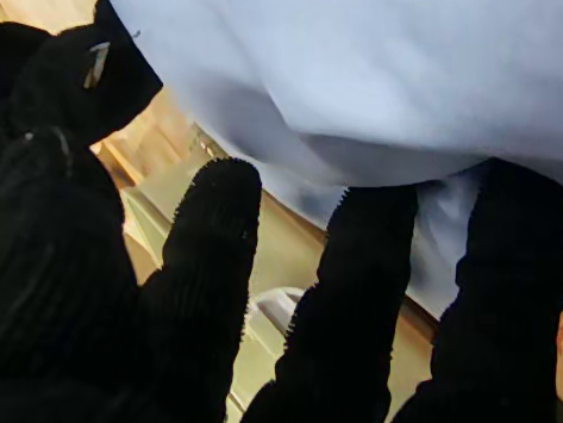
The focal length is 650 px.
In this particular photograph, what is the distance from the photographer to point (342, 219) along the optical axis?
5.52 inches

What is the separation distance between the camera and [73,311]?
0.065m

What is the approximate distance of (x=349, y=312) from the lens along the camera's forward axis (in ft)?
0.410

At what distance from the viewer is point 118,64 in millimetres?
178

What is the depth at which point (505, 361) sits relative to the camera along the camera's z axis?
0.103 meters

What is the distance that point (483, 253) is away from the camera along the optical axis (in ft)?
0.376

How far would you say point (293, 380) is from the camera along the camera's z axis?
0.115 m
